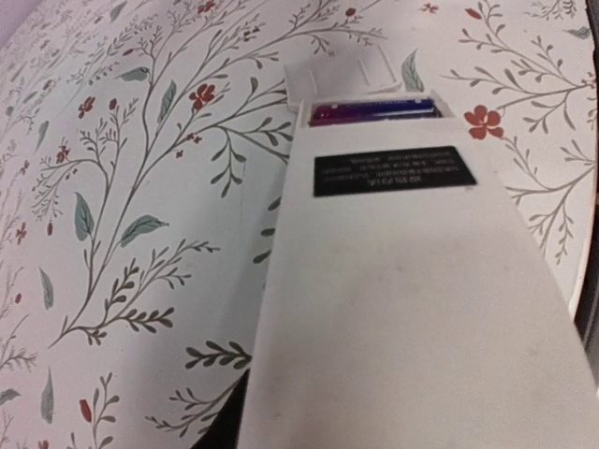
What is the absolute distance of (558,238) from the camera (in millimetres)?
93

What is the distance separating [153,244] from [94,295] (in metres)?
0.04

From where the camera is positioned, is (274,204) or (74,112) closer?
(274,204)

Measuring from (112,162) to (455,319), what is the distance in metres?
0.17

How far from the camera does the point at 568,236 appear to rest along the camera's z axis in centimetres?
9.2

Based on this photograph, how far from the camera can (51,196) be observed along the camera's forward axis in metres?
0.15

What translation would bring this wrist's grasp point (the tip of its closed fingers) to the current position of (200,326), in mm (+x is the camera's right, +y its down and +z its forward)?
(-36, -12, 17)

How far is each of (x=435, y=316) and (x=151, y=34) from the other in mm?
234

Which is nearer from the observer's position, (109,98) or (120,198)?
(120,198)

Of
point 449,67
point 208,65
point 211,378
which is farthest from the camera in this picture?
point 208,65

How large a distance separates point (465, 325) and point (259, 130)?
0.370ft

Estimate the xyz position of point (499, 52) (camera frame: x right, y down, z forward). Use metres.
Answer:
(0.101, -0.084, 0.123)

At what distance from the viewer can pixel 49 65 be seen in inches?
8.46

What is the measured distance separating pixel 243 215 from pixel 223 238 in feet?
0.04

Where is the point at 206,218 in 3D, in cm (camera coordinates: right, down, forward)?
(-3.6, -0.1, 12.5)

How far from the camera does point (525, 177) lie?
0.10 metres

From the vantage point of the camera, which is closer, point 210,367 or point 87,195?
point 210,367

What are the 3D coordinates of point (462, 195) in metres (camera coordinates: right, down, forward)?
(0.036, -0.005, 0.063)

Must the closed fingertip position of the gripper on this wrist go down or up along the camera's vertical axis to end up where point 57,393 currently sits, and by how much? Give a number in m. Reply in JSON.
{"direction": "down", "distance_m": 0.036}

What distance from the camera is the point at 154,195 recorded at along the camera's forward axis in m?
0.13

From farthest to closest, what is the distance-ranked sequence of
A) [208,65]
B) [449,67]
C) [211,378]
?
[208,65]
[449,67]
[211,378]

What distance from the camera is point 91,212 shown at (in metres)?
0.14

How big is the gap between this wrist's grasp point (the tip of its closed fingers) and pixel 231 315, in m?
0.03

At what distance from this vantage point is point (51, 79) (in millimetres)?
203

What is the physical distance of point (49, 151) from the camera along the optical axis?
0.17m

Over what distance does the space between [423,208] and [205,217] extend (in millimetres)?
89

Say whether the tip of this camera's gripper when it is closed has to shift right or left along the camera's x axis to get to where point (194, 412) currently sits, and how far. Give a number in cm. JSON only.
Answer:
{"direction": "left", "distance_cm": 3.9}
